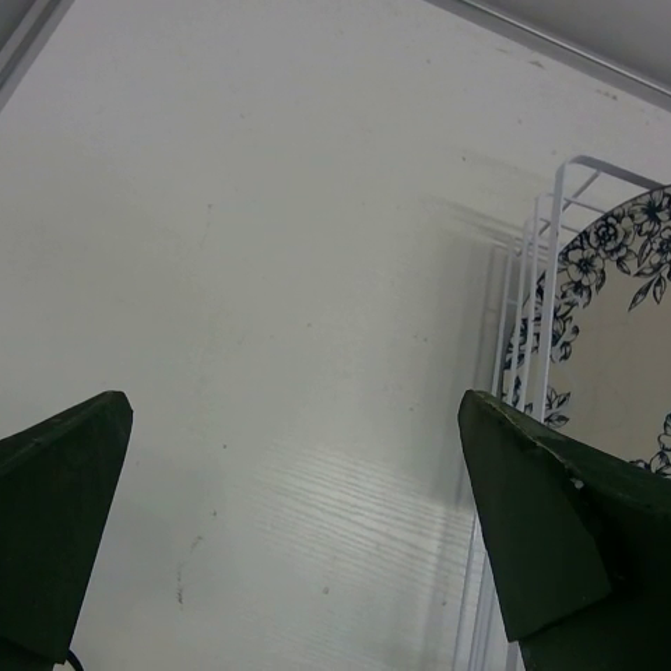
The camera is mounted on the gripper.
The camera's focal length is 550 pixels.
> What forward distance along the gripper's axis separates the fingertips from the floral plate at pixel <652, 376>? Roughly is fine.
10 centimetres along the approach axis.
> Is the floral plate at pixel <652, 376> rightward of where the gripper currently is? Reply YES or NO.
YES
